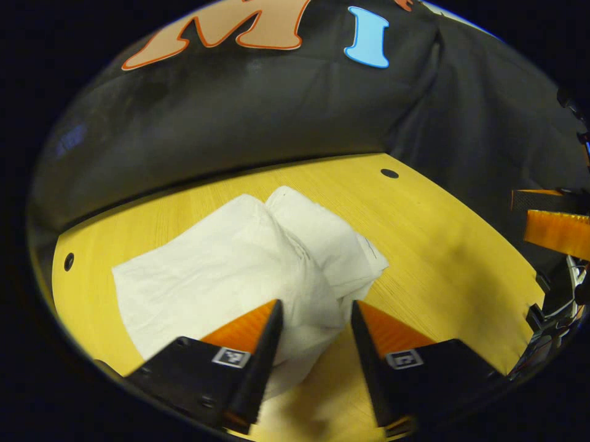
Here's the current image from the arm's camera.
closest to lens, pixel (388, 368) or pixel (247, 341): pixel (388, 368)
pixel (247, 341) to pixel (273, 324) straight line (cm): 3.0
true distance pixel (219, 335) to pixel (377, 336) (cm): 7.9
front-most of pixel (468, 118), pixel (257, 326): pixel (257, 326)
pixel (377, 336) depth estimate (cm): 7.5
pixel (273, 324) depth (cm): 10.5
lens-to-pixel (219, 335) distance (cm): 7.9
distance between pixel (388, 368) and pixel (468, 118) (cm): 54.9
